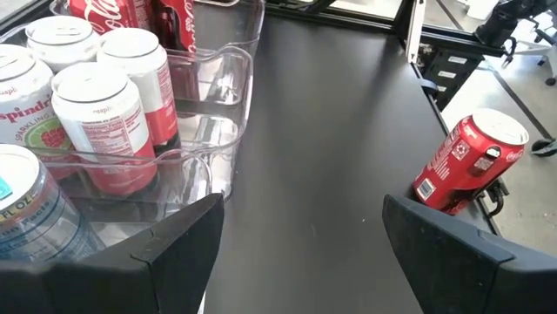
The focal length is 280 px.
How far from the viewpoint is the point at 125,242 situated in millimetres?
66

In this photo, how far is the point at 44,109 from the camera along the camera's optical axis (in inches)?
10.01

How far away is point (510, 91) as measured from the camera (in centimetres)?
229.7

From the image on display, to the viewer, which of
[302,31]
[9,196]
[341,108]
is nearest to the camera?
[9,196]

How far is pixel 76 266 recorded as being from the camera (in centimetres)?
3.8

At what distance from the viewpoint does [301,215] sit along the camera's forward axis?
0.33m

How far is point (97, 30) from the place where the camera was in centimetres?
36.7

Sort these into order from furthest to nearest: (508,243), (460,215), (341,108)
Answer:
(341,108), (460,215), (508,243)

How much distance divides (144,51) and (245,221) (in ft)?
0.66

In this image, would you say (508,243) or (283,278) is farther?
(283,278)

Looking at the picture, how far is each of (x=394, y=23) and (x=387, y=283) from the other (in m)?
0.63

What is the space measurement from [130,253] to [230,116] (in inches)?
14.32

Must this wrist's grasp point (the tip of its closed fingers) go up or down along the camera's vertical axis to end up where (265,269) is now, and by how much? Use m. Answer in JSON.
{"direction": "down", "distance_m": 0.090}

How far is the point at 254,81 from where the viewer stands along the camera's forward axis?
1.572 ft

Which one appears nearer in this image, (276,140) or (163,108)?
(163,108)

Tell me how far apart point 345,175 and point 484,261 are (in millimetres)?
316

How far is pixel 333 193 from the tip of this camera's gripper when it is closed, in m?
0.25

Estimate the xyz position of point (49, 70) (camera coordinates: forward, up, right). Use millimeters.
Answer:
(261, 84, -218)

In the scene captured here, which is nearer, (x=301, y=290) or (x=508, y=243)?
(x=508, y=243)

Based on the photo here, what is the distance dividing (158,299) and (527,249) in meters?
0.09

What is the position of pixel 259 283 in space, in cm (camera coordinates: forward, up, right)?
(26.9, -11.8, -2.0)

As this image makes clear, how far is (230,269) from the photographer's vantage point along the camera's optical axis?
273mm

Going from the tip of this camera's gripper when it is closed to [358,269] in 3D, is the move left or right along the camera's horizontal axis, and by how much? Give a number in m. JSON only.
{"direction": "right", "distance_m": 0.071}

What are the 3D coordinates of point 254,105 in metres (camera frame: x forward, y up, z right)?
(0.436, 0.083, -0.041)

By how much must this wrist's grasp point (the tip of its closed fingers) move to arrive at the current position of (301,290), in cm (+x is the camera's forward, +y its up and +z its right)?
(16.1, -10.7, 1.0)

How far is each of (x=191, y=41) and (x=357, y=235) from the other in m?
0.39

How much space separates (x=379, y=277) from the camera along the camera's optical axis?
0.29m
